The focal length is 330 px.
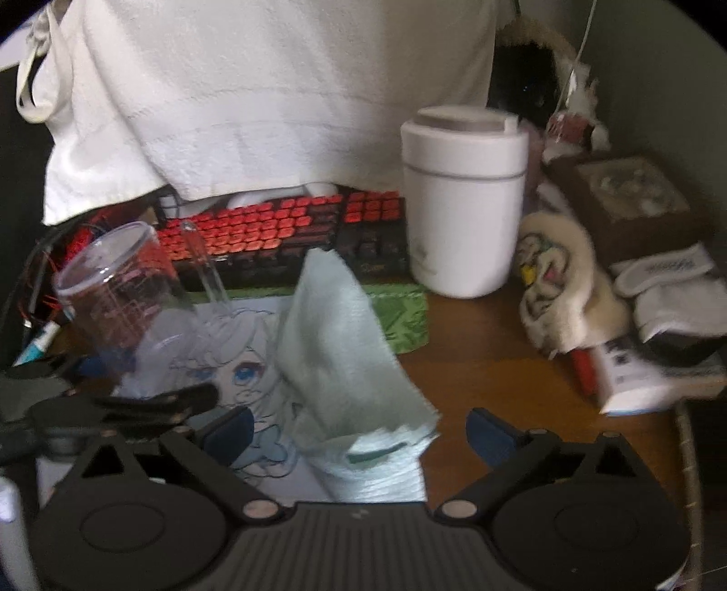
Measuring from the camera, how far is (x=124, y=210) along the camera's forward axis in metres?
0.365

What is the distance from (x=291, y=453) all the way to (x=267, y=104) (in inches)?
14.04

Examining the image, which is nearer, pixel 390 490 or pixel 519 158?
pixel 390 490

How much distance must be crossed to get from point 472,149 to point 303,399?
0.597ft

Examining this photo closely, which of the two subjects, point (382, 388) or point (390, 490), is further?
point (382, 388)

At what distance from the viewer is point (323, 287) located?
23.4 centimetres

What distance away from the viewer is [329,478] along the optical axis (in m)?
0.156

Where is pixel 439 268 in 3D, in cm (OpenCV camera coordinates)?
(6.0, -4.7, 24.8)

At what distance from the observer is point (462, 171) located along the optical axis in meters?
0.187

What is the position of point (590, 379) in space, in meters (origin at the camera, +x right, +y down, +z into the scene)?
(0.150, 0.031, 0.182)

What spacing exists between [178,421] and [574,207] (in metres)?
0.312

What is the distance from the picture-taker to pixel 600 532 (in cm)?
4.1

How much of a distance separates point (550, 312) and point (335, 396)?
0.487ft

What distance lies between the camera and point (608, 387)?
0.165m

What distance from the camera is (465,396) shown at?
200 mm

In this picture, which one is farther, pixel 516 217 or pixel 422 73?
pixel 422 73

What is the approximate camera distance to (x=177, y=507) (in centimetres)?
5.1

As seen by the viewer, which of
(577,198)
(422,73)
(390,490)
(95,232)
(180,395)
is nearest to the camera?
(390,490)

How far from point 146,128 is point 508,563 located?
1.491 feet

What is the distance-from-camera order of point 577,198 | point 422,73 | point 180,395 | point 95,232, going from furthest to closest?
point 95,232
point 422,73
point 577,198
point 180,395

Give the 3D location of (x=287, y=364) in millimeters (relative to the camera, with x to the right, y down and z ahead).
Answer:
(-47, 22, 216)

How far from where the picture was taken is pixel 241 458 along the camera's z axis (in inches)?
7.13

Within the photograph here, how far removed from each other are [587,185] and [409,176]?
0.146 metres
